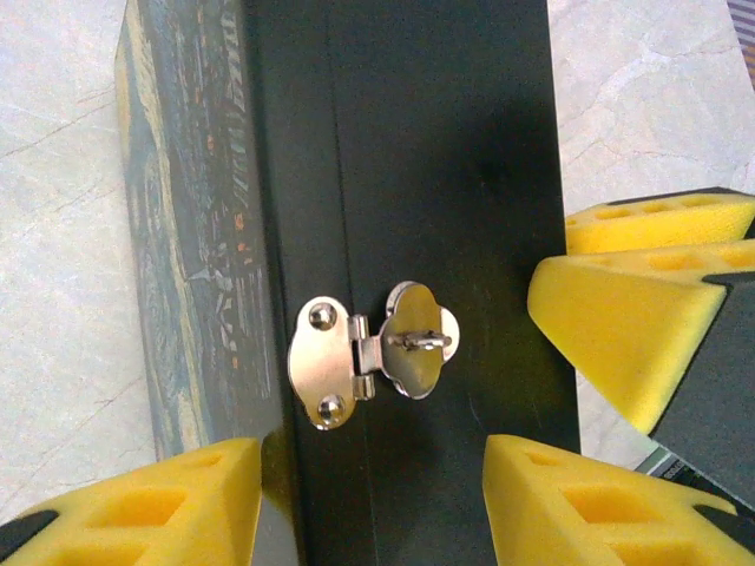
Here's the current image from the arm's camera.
**How far in front of the end effector tip, along its axis, is the black box at 435,153?**
3.7 cm.

**What's the left-right separation from the fingertips to the black box at 435,153?**
1.4 cm to the right.

